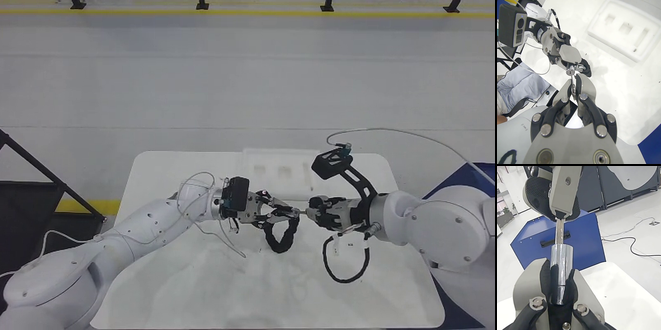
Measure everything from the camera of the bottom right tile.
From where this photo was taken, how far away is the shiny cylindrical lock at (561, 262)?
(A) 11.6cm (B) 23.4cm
(A) 11.6cm
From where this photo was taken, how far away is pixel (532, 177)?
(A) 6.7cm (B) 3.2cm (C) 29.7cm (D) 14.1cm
(D) 14.1cm
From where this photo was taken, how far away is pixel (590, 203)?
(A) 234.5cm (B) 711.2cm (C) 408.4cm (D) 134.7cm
(C) 408.4cm
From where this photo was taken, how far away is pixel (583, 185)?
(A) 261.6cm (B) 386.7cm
(B) 386.7cm
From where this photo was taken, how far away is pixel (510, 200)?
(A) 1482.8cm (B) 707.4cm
(B) 707.4cm
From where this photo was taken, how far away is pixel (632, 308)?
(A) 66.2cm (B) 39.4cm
(B) 39.4cm
